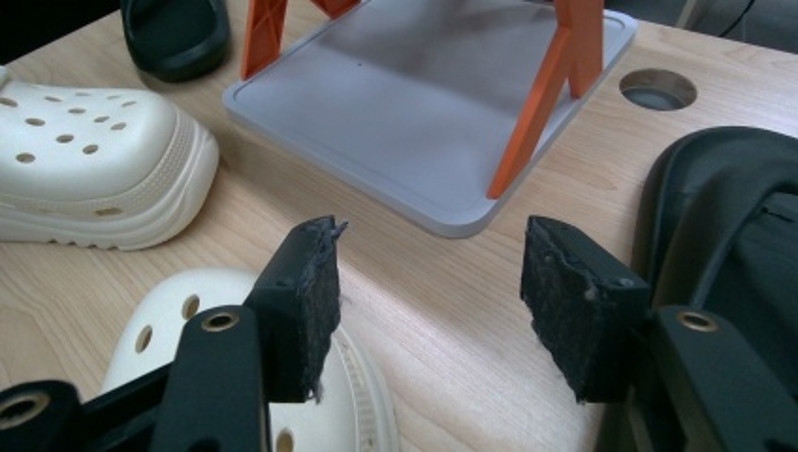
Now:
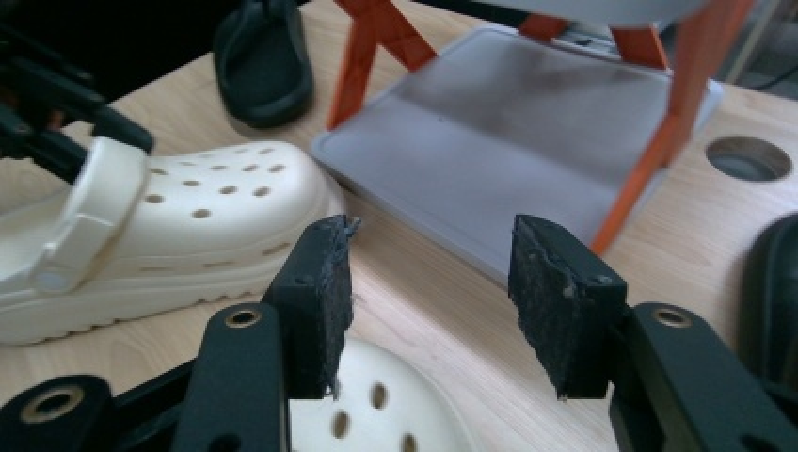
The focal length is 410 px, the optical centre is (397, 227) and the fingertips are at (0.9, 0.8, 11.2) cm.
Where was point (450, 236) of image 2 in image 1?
[363, 177]
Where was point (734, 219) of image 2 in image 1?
[641, 145]
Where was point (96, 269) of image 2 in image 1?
out of view
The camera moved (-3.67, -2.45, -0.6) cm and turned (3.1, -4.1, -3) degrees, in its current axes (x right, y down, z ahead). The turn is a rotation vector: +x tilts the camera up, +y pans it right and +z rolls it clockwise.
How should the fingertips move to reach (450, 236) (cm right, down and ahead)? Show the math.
Same point in image 1: (363, 177)
Lens distortion: small
Corrected for the turn = (363, 177) rotated by (-3.1, 4.1, 3) degrees = (395, 199)
Shift in x = 395 - 450 = -55 px
Pixels from centre = 395 - 397 = -2 px
Depth = (focal length · move right - pixels from centre · move ahead) / shift = (410 · (-3.67) - (-2) · (-0.6)) / (-55) = (-1504.7 - 1.2) / (-55) = -1505.9 / (-55) = 27.4 cm
Right of the camera = (x - centre x) · depth / focal length = (450 - 397) · 27.4 / 410 = 3.5 cm
Down from the camera = (y - centre y) · depth / focal length = (236 - 227) · 27.4 / 410 = 0.6 cm
From the fingertips = (right, down, depth) - fingertips = (3.5, 0.6, 27.4) - (0.9, 0.8, 11.2) = (2.6, -0.2, 16.2) cm
Between the fingers? no
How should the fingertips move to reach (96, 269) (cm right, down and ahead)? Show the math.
Same point in image 1: out of view, so can't triangulate
Depth ≈ 23.4 cm
Right of the camera = (x - centre x) · depth / focal length = (96 - 397) · 23.4 / 410 = -17.2 cm
Down from the camera = (y - centre y) · depth / focal length = (269 - 227) · 23.4 / 410 = 2.4 cm
From the fingertips = (right, down, depth) - fingertips = (-17.2, 2.4, 23.4) - (0.9, 0.8, 11.2) = (-18.1, 1.6, 12.2) cm
Between the fingers? no
